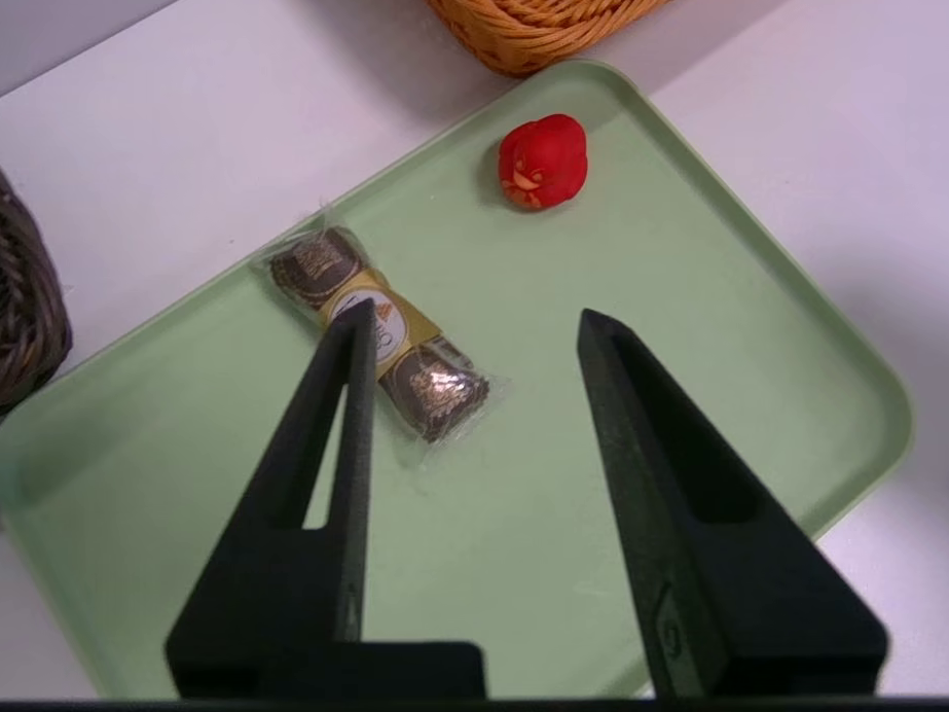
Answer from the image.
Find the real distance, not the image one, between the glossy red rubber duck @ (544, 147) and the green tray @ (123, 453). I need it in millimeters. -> 251 millimeters
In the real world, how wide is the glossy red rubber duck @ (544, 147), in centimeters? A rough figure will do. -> 4 centimeters
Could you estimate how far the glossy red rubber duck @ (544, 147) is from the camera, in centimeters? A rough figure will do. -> 33 centimeters
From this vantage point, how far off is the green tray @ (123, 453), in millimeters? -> 314 millimeters
